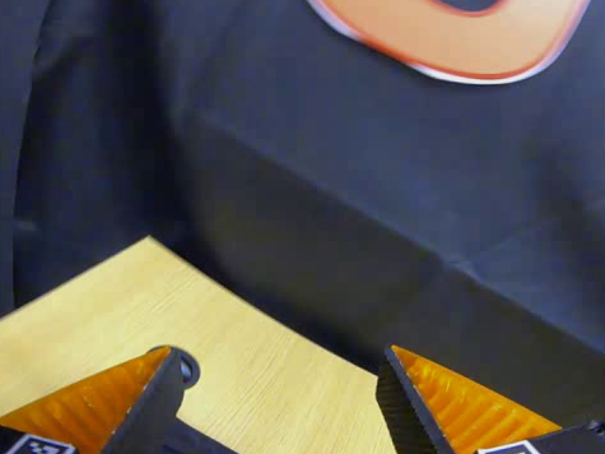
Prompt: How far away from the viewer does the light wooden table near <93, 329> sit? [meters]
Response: 0.356 m

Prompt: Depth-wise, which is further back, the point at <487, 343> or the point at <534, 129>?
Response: The point at <487, 343>

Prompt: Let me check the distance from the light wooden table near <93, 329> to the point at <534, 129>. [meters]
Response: 0.487 m

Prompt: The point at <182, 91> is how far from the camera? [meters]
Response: 0.419 m

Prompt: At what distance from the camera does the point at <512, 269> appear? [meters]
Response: 0.388 m

